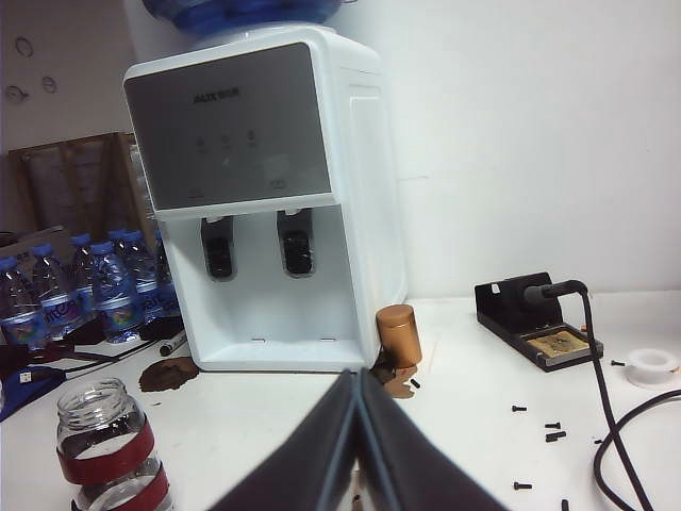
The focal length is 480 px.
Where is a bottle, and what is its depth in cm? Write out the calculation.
Pixel: (114, 293)
Edges: (101, 243), (126, 340)
Size in the image = sqrt((126 - 101)^2 + (340 - 243)^2) = 100 px
Real size: about 16.3 cm
Distance from the camera = focal length * real size / size in the image = 480 * 16.3 / 100 = 78.2 cm
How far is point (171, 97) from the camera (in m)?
0.53
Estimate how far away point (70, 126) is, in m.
2.20
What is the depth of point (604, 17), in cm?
62.9
